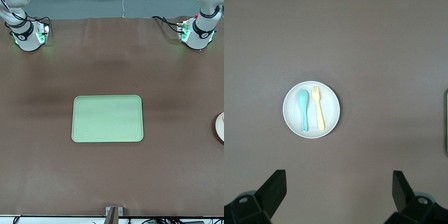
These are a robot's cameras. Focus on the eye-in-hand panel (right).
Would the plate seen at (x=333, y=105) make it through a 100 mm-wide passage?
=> Nope
